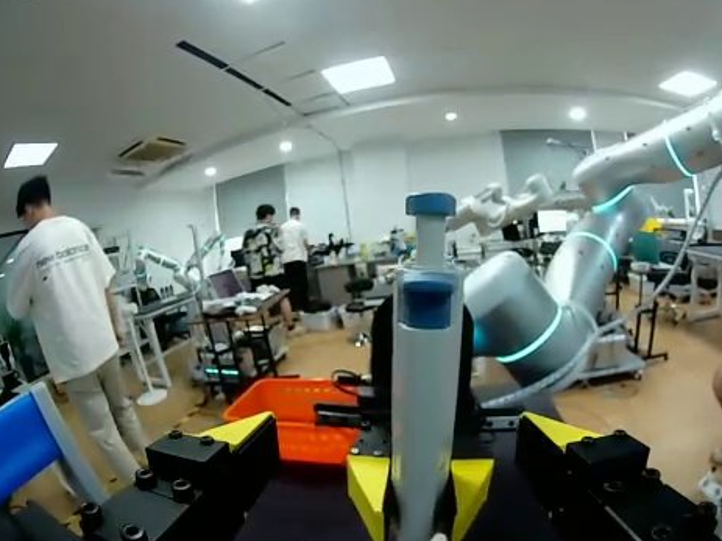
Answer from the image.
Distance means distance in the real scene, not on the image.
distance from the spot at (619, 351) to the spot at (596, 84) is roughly 125.9 in
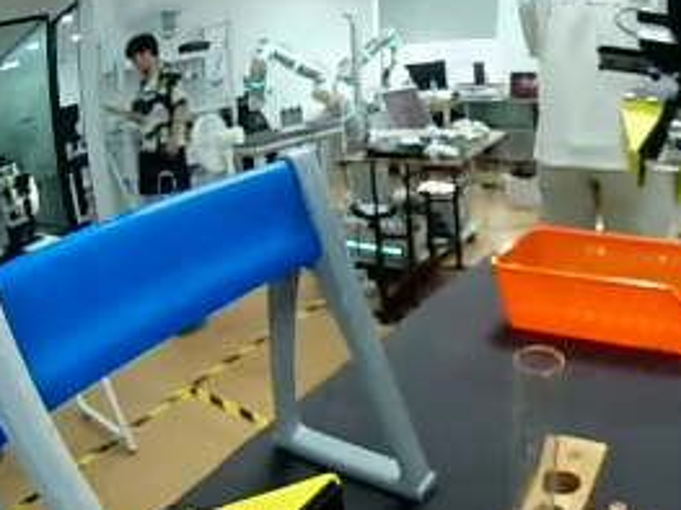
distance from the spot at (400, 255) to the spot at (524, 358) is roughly 101.3 in
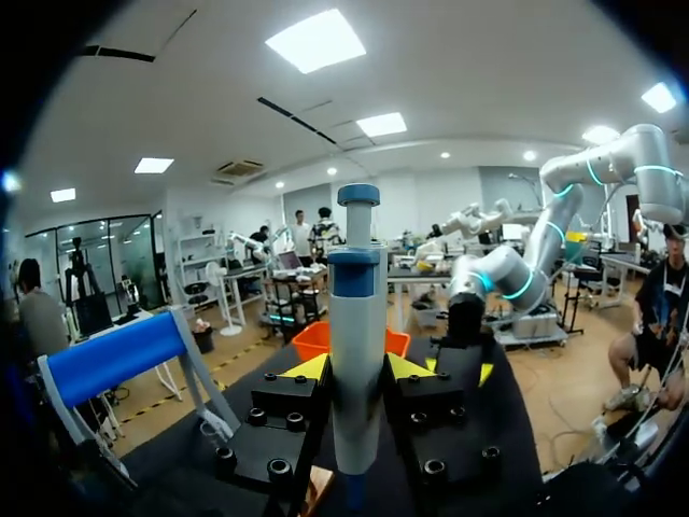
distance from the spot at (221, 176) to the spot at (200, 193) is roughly 31.2 in
